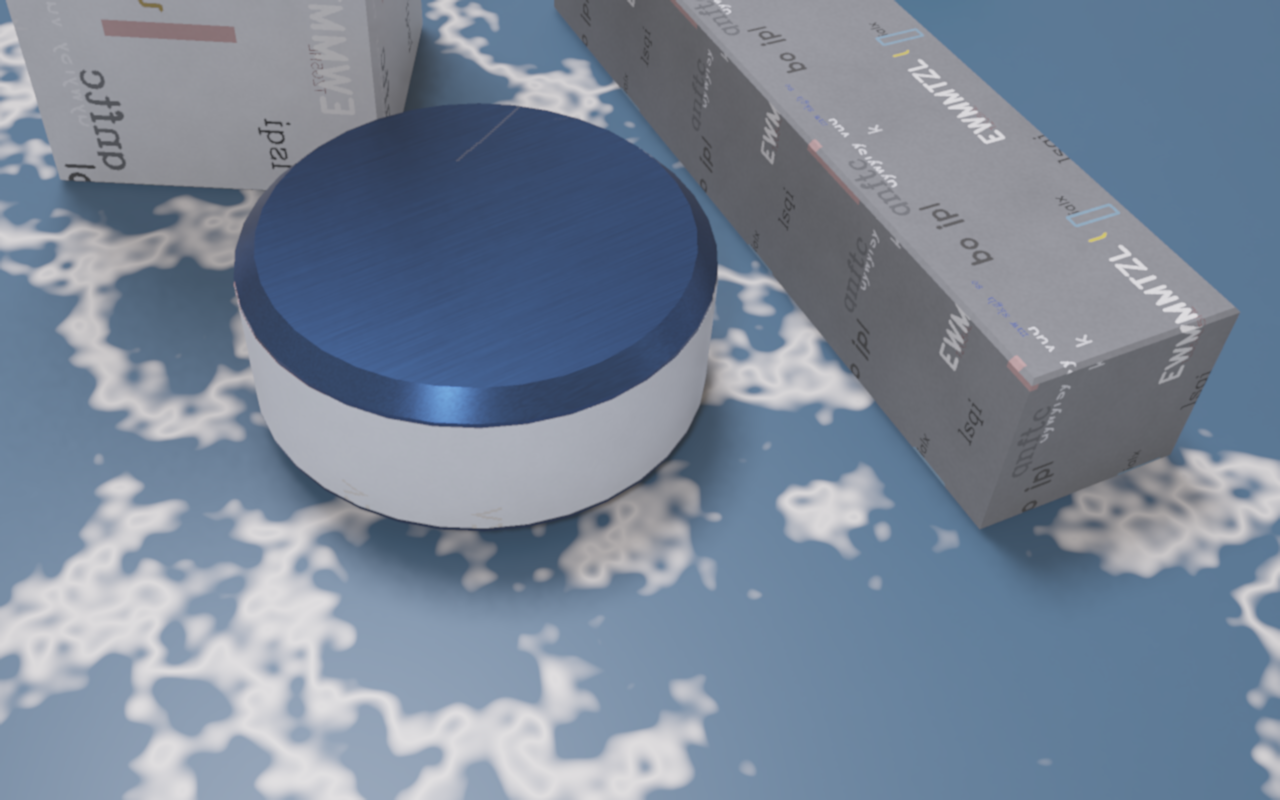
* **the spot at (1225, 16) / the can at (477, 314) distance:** 25.2 centimeters.
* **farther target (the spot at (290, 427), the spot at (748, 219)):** The spot at (748, 219).
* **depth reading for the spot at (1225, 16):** 37.9 centimeters.
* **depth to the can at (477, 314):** 23.2 centimeters.
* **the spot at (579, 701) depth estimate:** 22.3 centimeters.
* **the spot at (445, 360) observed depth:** 22.4 centimeters.
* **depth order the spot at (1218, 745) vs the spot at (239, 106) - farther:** The spot at (239, 106).
